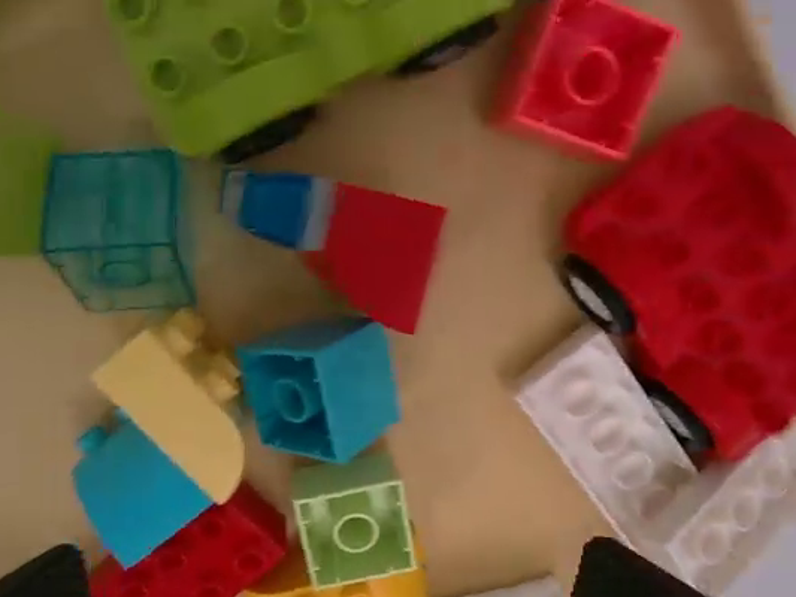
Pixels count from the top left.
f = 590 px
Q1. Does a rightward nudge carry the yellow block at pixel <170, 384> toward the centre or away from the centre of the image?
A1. Toward the centre

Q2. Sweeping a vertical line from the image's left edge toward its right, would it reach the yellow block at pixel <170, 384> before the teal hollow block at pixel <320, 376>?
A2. Yes

